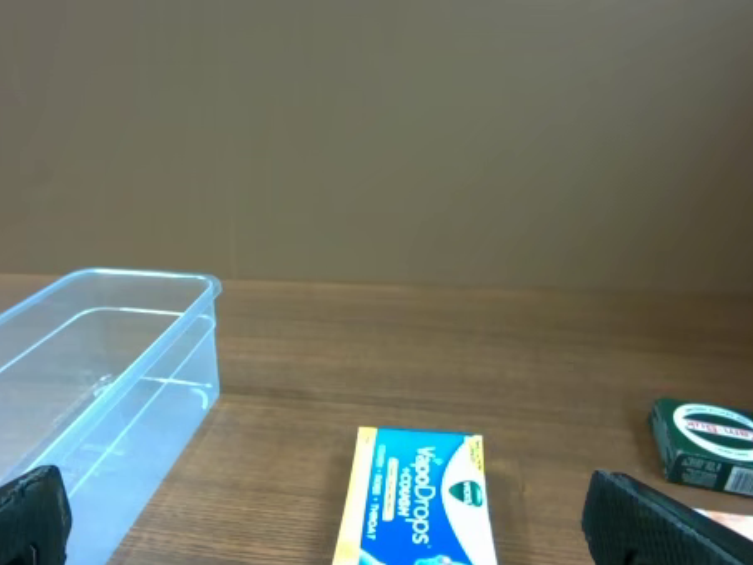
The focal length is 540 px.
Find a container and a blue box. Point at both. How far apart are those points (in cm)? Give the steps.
Container: pixel (73, 388), depth ≈ 43.0 cm
Blue box: pixel (414, 550), depth ≈ 26.7 cm
Difference across the image ≈ 25.6 cm
Depth difference = 43.0 − 26.7 = 16.3 cm
Distance = √(difference across the image² + depth difference²) = √(25.6² + 16.3²) = 30.3 cm
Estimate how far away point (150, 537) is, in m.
0.316
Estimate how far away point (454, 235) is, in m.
0.588
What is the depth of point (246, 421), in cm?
41.1
